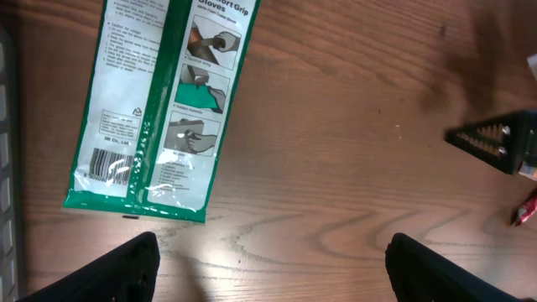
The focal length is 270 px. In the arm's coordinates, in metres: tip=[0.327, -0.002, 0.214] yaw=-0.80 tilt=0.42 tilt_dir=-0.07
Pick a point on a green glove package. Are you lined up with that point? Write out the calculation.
Green glove package: at (169, 63)
Where the gripper would land: (208, 149)
Error right in the image ≈ -0.034 m
Error up in the image ≈ 0.087 m
Image right, in the arm's axes = (cos(yaw), sin(yaw)) = (cos(-0.80), sin(-0.80)) = (0.697, -0.717)
Image up, in the arm's axes = (-sin(yaw), cos(yaw)) = (0.717, 0.697)
Move = error right * image right + error up * image up = -0.034 * (0.697, -0.717) + 0.087 * (0.717, 0.697) = (0.039, 0.085) m
Target = tip + move = (0.327, -0.002) + (0.039, 0.085) = (0.366, 0.083) m
Length of the move = sqrt(0.039^2 + 0.085^2) = 0.094 m
Lined up (within 0.02 m)? 0.094 >= 0.02, so no
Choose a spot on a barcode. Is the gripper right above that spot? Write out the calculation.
Barcode: at (111, 164)
Where the gripper would land: (208, 149)
Error right in the image ≈ -0.093 m
Error up in the image ≈ -0.010 m
Image right, in the arm's axes = (cos(yaw), sin(yaw)) = (cos(-0.80), sin(-0.80)) = (0.697, -0.717)
Image up, in the arm's axes = (-sin(yaw), cos(yaw)) = (0.717, 0.697)
Move = error right * image right + error up * image up = -0.093 * (0.697, -0.717) + (-0.010) * (0.717, 0.697) = (-0.072, 0.060) m
Target = tip + move = (0.327, -0.002) + (-0.072, 0.060) = (0.255, 0.058) m
Length of the move = sqrt((-0.072)^2 + 0.060^2) = 0.094 m
Lined up (within 0.02 m)? 0.094 >= 0.02, so no
